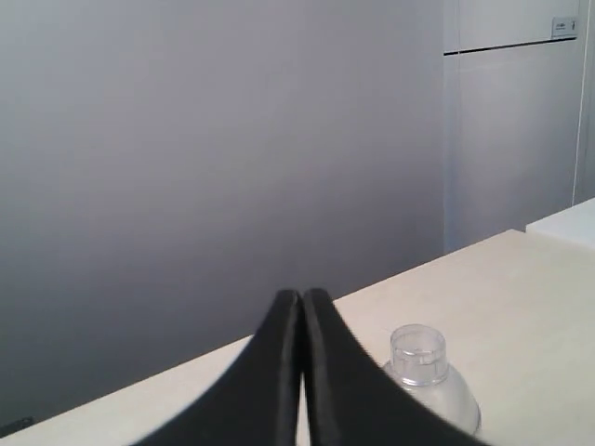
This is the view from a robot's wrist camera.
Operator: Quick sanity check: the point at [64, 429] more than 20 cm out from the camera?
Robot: Yes.
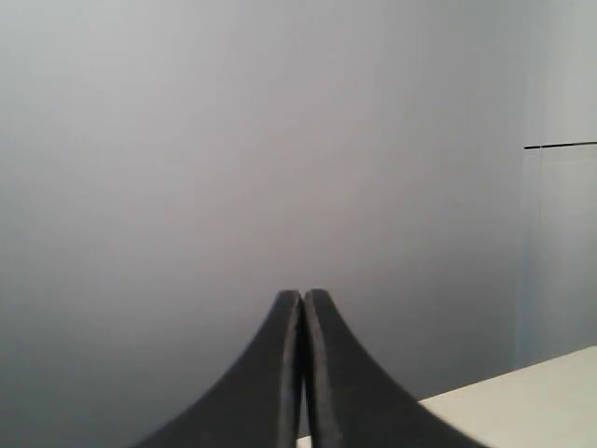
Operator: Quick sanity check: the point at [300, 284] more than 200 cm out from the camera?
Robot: No.
